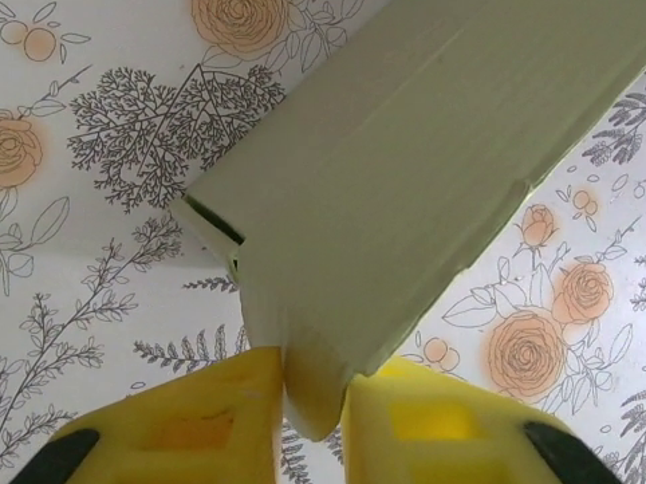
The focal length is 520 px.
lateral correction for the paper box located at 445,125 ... 2.6 cm right
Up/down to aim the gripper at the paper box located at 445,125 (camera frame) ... up
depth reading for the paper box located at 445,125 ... 10.1 cm
